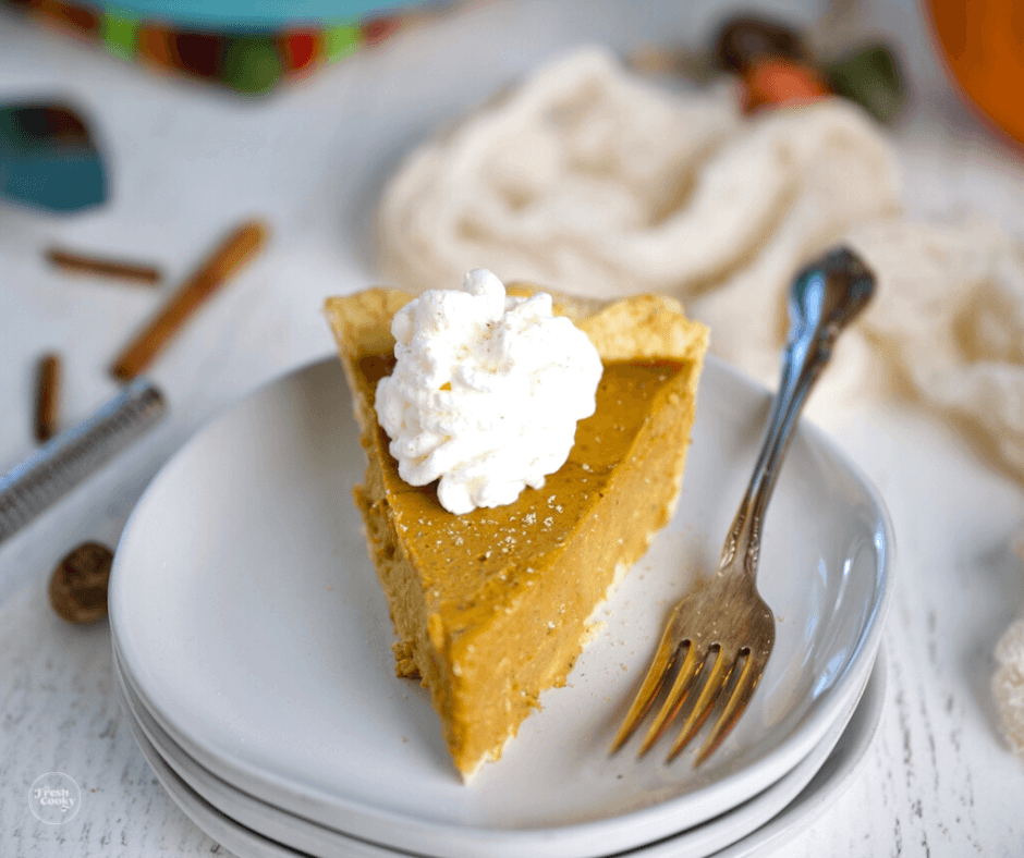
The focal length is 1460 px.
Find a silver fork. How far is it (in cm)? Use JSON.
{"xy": [729, 597], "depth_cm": 32.3}
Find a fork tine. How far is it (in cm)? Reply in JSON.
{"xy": [648, 687], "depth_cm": 31.0}
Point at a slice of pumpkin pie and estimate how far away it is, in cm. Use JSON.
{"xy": [526, 534], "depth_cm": 31.0}
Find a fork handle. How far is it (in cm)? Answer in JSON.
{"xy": [797, 379], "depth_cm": 37.0}
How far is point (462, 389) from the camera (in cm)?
31.3
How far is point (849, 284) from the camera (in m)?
0.398
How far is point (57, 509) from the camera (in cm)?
37.0
